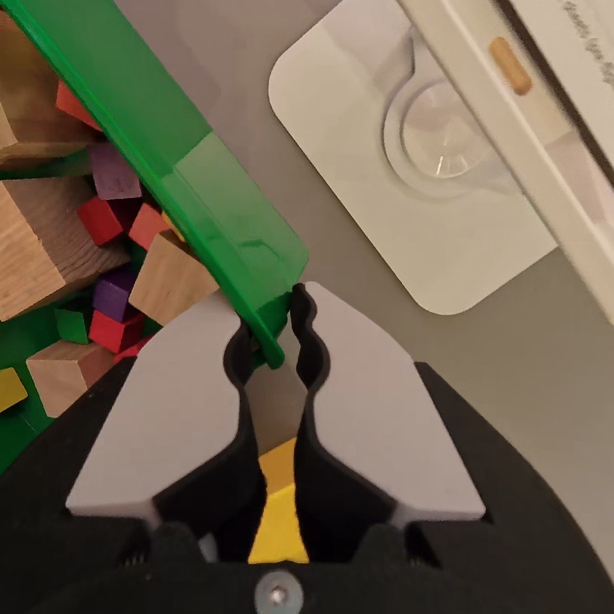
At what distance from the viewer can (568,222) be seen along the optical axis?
0.135 m

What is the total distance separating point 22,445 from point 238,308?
0.257 meters

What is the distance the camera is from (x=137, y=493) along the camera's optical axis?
6.2 centimetres

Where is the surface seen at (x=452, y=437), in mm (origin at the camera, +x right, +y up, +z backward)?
(26, -25, -77)

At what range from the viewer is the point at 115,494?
0.201 feet

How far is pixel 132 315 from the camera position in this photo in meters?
0.214

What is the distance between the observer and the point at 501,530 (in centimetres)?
6.2

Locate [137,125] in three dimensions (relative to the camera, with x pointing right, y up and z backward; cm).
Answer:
(-5.0, 5.3, -11.7)

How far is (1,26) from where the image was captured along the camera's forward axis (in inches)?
6.30

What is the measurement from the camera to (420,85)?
0.290 meters

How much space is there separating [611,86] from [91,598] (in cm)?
17.0

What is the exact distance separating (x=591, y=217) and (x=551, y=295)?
0.678 feet

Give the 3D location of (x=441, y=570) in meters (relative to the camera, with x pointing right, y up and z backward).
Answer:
(0.018, -0.037, -0.056)

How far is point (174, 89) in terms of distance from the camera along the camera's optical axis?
163 mm

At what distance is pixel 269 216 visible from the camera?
174 millimetres
